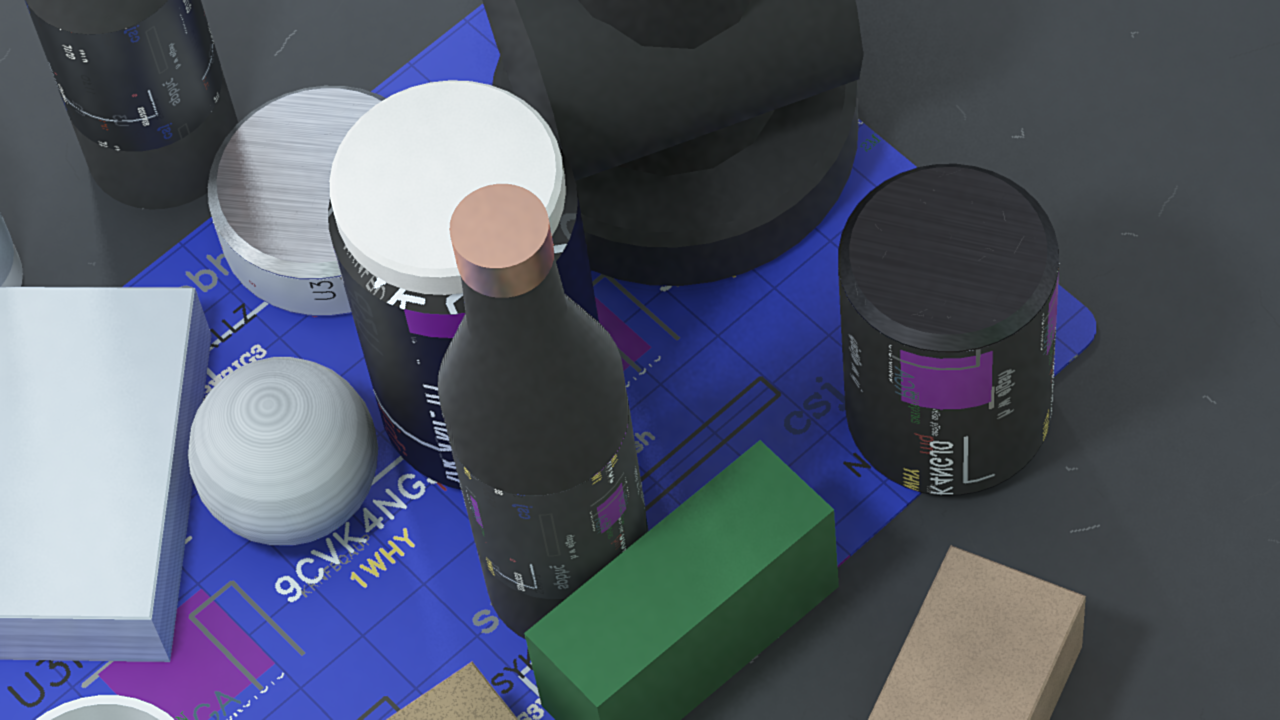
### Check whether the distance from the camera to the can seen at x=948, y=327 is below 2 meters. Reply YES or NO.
YES.

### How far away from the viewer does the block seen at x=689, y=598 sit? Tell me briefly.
Roughly 1.19 meters.

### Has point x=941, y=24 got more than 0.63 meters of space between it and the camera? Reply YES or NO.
YES.

